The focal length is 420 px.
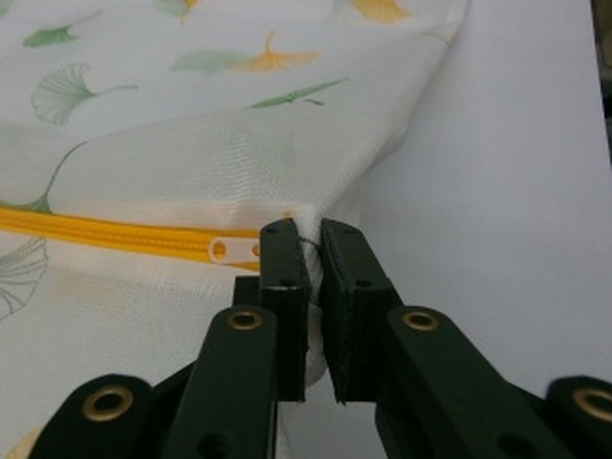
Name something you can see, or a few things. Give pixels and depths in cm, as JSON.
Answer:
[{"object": "orange zipper", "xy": [58, 226], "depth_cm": 16.2}]

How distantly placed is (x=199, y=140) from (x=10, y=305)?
9.6 cm

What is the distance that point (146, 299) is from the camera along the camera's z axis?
0.472ft

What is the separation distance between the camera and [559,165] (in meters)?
0.196

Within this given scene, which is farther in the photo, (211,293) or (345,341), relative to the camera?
(211,293)

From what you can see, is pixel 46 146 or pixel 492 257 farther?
pixel 46 146

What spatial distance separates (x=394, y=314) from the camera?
0.072 metres

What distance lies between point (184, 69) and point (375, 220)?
0.159 m

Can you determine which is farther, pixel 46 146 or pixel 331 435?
pixel 46 146

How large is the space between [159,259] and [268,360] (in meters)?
0.104

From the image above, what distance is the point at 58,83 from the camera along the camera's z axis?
0.246 meters

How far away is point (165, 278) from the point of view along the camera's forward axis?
148 millimetres

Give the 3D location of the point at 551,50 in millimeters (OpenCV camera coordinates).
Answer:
(142, -104, 254)

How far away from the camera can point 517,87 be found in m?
0.233

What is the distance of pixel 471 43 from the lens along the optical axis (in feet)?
0.855

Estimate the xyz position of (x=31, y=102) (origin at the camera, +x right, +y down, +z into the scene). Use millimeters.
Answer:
(-164, -76, 233)

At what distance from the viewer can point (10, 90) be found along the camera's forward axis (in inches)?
9.50

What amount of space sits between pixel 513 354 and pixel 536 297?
2.6 cm
